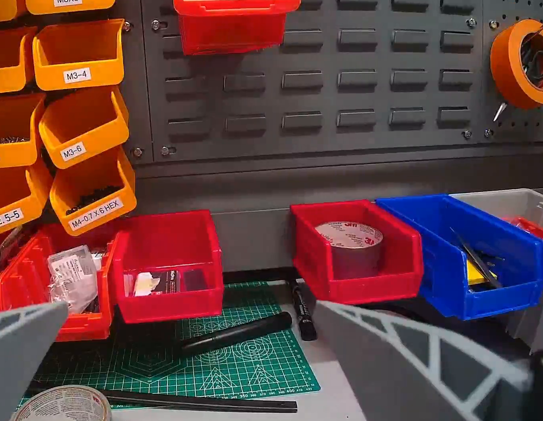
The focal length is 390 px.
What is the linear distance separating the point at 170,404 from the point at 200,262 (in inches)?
6.85

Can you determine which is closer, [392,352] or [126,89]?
[392,352]

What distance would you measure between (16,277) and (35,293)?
35 millimetres

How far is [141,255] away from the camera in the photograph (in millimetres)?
473

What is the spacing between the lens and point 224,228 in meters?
0.50

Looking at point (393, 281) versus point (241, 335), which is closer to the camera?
point (393, 281)

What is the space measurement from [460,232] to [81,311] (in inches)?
18.32

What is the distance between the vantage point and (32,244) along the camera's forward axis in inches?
14.89

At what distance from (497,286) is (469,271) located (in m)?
0.03

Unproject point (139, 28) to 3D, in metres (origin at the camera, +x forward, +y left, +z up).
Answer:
(0.427, 0.149, 0.217)

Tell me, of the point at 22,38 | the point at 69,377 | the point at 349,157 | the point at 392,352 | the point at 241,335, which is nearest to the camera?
the point at 392,352

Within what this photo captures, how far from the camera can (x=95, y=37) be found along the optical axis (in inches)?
15.63

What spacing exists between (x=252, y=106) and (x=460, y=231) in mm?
305

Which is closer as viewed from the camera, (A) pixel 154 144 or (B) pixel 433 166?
(A) pixel 154 144

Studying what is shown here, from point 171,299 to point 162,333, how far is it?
16.0cm

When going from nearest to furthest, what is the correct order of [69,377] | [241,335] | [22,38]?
[22,38] < [69,377] < [241,335]

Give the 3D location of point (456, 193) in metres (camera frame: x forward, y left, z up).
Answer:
(0.595, -0.273, 0.025)

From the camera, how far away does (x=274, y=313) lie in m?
0.56

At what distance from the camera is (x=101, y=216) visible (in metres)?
0.40

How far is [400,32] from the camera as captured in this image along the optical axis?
506 mm

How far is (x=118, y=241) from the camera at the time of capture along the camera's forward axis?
15.61 inches

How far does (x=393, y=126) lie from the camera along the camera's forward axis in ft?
1.78

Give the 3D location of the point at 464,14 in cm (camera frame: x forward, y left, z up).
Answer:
(52.0, -26.7, 26.1)
